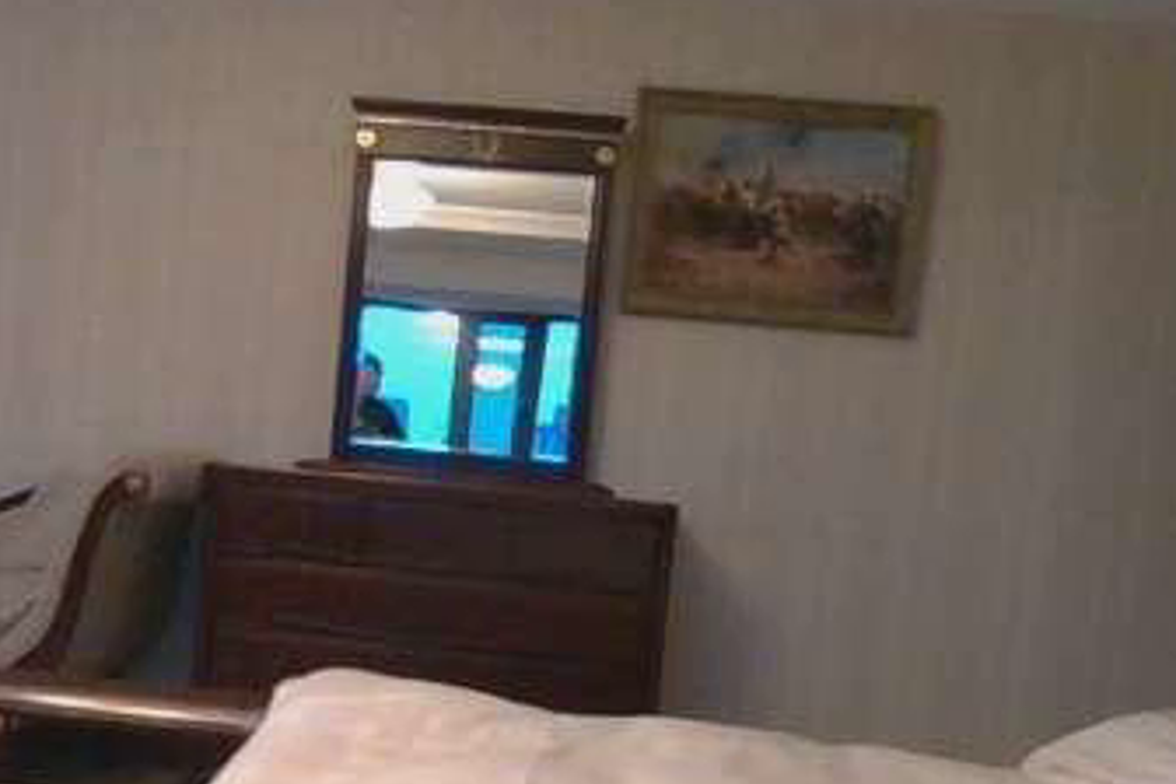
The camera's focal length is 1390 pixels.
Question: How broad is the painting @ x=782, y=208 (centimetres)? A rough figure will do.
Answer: 77 cm

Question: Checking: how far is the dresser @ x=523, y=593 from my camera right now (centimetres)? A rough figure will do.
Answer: 323 cm

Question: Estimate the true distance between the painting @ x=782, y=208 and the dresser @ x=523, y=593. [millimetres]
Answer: 1265 mm

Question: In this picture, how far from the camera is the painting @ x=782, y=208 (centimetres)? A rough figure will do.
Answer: 361 cm

